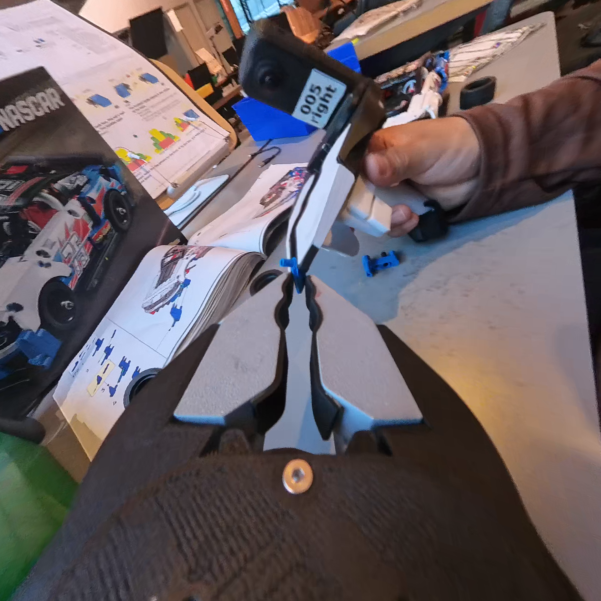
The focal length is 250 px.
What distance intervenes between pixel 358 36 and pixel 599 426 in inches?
36.38

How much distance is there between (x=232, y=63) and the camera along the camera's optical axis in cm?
496.5

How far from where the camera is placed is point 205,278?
0.954ft

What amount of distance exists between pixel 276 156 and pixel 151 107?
0.874ft

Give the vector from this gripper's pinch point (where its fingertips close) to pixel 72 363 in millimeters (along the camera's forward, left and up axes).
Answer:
(189, 308, -100)

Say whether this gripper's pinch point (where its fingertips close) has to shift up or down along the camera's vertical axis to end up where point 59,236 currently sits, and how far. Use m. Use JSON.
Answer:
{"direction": "up", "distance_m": 0.066}

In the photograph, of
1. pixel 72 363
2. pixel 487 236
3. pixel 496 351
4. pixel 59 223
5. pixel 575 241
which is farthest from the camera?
pixel 72 363

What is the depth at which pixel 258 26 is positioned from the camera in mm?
168

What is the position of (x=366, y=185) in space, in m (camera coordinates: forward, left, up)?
(0.168, -0.044, 0.077)

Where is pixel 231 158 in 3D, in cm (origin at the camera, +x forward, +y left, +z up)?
(76.0, 20.7, 42.7)

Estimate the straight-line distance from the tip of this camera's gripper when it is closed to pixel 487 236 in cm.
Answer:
17.7

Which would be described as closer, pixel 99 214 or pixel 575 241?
pixel 575 241

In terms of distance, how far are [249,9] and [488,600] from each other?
758.3 centimetres

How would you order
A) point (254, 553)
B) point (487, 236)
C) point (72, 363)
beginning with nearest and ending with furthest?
1. point (254, 553)
2. point (487, 236)
3. point (72, 363)

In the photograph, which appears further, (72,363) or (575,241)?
(72,363)

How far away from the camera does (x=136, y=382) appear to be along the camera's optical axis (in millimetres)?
226

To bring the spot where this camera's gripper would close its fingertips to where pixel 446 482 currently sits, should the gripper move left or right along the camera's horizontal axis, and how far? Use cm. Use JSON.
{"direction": "right", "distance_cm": 3.1}

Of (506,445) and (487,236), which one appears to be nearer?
(506,445)

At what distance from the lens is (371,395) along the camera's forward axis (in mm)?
70

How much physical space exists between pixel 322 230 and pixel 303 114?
0.453 feet

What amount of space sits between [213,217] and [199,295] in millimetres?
284

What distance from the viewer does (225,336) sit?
0.293ft

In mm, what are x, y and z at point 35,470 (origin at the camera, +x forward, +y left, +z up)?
(200, 210, -135)

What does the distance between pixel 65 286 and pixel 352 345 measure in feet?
1.354

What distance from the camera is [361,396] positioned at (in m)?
0.069

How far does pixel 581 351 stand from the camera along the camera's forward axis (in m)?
0.141

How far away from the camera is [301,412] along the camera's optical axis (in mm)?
183
